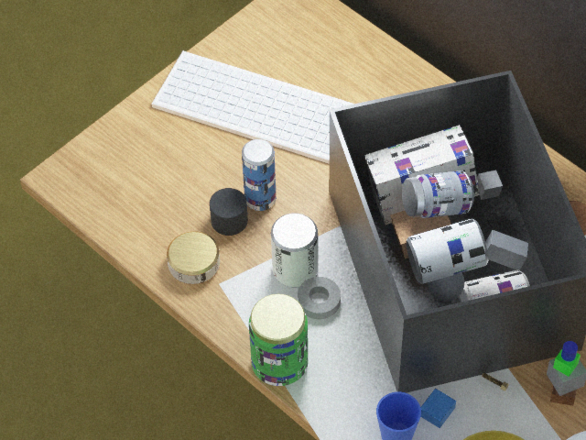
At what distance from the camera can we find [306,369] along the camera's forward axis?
2546 mm

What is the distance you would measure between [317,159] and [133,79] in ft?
4.305

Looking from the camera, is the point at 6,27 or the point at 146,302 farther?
the point at 6,27

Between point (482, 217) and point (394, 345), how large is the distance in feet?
1.151

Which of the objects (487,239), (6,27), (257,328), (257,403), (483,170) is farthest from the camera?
(6,27)

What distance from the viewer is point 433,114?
2638 mm

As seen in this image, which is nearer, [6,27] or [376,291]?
[376,291]

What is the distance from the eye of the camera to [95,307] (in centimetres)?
362.3

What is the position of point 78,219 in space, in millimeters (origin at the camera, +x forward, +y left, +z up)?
(2725, 357, 1)

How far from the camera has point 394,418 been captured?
2485 mm

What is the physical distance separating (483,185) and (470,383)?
325 millimetres

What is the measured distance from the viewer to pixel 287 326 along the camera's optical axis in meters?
2.437

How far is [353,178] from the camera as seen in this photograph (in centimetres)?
249.1

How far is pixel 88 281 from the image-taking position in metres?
3.663

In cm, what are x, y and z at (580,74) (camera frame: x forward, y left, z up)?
(265.1, -46.6, 23.5)

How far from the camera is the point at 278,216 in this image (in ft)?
8.929

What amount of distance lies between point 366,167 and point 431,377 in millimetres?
394
